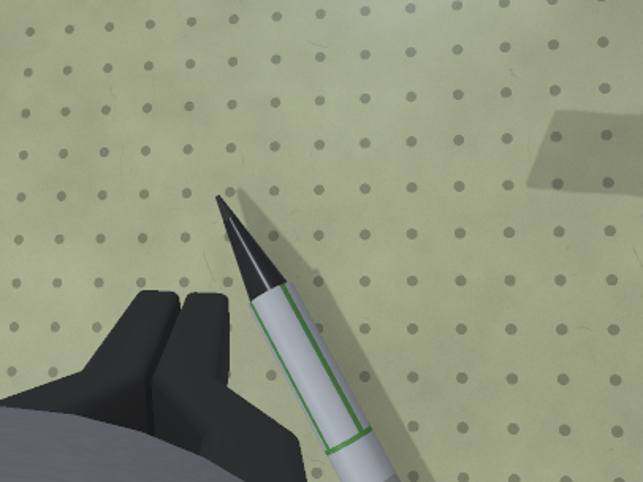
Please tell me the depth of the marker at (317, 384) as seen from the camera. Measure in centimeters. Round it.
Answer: 24 cm.
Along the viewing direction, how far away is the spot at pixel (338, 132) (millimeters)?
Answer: 272 mm.
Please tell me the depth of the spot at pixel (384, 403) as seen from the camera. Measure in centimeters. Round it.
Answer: 26 cm.
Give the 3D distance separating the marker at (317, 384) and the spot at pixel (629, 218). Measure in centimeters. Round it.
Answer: 13 cm.
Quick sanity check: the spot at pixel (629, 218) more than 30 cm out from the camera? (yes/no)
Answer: No.
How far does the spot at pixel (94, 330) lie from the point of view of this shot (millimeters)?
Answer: 276 mm.
